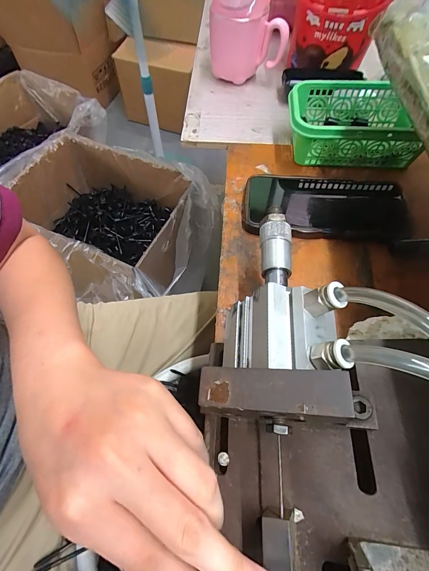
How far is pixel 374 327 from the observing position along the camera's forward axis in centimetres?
22.6

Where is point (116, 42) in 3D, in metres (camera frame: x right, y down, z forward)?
(-0.581, -1.430, 1.649)

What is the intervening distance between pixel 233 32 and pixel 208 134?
133mm

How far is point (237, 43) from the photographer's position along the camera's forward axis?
39.5cm

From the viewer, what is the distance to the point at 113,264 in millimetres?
597

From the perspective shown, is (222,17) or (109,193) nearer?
(222,17)

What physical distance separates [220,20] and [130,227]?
1.774ft

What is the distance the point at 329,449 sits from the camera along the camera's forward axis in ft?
0.584

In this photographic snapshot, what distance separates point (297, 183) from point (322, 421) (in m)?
0.287

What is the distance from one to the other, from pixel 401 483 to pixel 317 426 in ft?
0.155

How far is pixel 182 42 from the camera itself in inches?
48.68

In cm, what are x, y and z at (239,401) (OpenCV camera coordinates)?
(1.1, 5.5, 13.8)

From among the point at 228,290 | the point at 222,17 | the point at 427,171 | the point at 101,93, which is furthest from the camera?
the point at 101,93

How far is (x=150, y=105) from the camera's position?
1068 mm

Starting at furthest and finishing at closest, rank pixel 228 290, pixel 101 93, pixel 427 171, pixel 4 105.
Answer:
pixel 101 93 → pixel 4 105 → pixel 427 171 → pixel 228 290

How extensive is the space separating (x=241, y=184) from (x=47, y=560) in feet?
1.492

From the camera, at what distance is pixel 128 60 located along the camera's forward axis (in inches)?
51.25

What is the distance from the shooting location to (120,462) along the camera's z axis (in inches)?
4.56

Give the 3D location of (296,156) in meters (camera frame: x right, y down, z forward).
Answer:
(0.098, -0.156, 0.353)

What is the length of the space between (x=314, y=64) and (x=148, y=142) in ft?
4.416

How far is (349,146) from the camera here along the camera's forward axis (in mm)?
327

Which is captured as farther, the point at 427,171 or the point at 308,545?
the point at 427,171

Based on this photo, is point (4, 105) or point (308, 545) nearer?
point (308, 545)
